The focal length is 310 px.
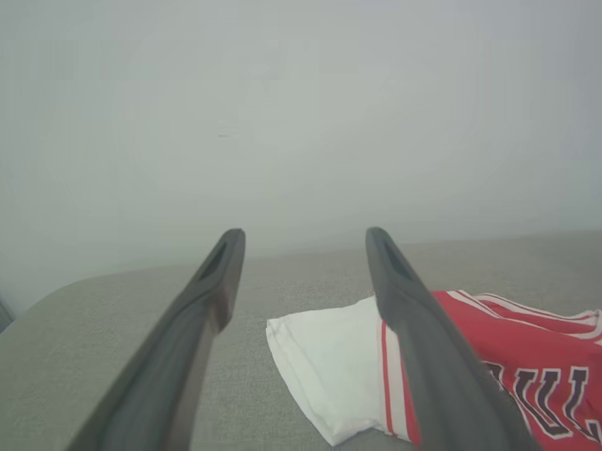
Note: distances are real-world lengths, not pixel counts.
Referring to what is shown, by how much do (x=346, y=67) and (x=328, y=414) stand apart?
50.5 centimetres

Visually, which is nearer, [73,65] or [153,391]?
[153,391]

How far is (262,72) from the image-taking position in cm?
51.8

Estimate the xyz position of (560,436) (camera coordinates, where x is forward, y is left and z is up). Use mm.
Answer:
(177, -161, -132)

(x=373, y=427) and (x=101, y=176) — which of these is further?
(x=101, y=176)

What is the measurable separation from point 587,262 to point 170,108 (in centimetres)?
68.0

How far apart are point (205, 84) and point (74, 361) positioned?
44.2 centimetres

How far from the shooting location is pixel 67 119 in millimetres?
552

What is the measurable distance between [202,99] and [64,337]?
40.7 cm

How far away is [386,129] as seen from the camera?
1.833 ft

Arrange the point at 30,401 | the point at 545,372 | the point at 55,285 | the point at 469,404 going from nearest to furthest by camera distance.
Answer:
the point at 469,404, the point at 545,372, the point at 30,401, the point at 55,285

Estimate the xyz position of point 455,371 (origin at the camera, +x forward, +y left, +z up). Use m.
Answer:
(0.058, -0.030, -0.028)

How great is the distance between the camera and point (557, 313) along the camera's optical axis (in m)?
0.298

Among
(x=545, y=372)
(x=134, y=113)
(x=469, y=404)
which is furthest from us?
(x=134, y=113)

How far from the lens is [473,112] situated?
0.545m

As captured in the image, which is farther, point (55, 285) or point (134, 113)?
point (55, 285)

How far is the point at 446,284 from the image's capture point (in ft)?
1.181

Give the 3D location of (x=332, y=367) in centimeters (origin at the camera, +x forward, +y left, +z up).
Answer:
(27.1, -2.7, -12.5)

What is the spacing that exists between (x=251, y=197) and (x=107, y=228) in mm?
310

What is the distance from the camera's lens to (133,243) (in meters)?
0.665

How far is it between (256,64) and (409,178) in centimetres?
35.5

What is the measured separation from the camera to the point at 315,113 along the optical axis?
54.7cm

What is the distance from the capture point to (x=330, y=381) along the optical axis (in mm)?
261
